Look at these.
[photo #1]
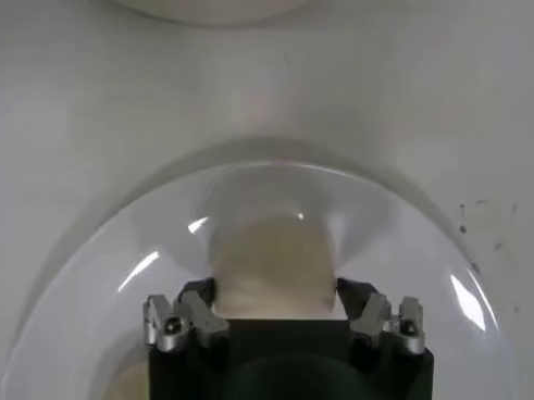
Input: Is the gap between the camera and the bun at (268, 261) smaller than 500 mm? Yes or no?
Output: yes
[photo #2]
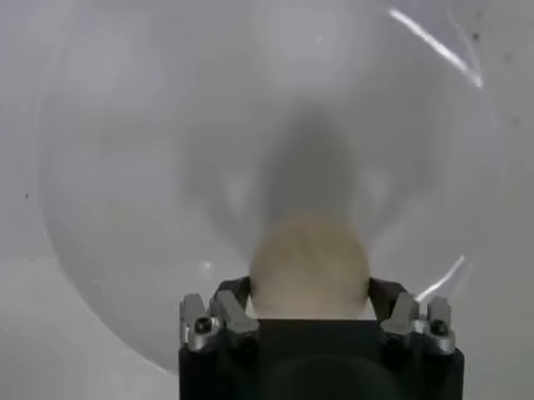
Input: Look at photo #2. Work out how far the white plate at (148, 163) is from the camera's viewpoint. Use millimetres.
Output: 246 mm
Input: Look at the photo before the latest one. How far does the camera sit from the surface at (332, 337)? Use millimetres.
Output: 153 mm
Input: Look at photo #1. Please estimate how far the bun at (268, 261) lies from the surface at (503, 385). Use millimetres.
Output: 174 mm
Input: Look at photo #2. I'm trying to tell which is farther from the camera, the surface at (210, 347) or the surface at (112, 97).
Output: the surface at (112, 97)
